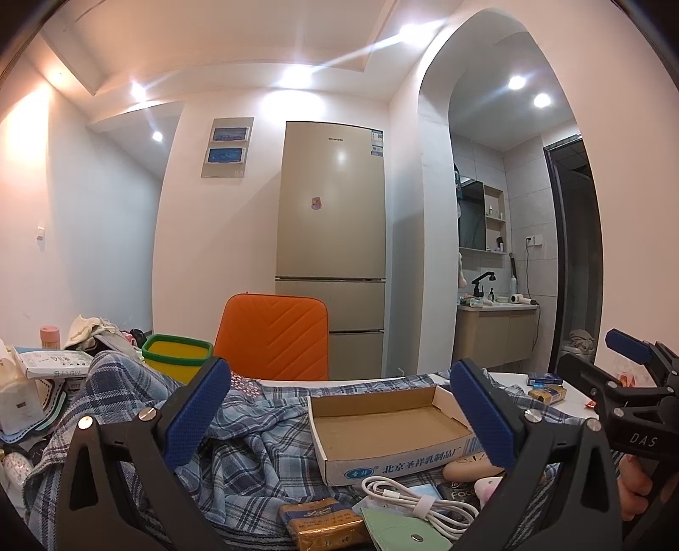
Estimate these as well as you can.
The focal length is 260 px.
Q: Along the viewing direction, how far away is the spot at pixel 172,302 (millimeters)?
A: 1528 millimeters or so.
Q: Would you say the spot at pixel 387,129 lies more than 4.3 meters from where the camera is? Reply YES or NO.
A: NO
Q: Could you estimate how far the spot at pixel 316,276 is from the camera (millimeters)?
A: Estimated at 1188 millimeters.
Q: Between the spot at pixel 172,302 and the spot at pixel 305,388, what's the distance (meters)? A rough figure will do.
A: About 1.49 meters.
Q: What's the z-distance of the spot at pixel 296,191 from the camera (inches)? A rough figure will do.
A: 46 inches.
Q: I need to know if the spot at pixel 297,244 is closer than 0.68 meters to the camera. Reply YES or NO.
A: NO
